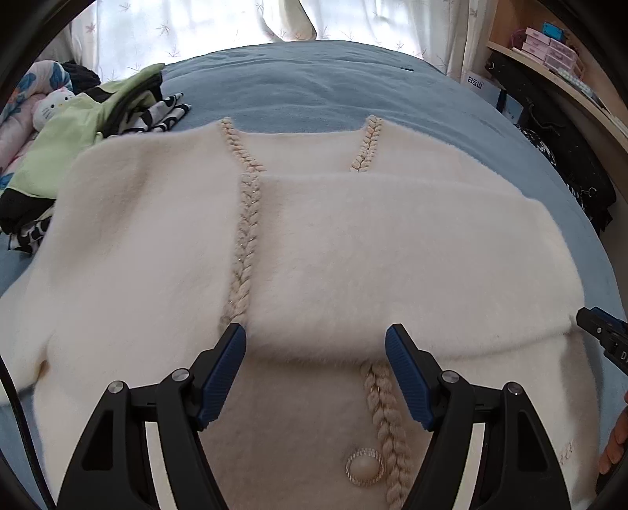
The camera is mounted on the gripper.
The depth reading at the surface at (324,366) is twelve centimetres.
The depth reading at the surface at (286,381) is twelve centimetres.
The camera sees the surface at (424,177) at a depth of twenty-one centimetres.
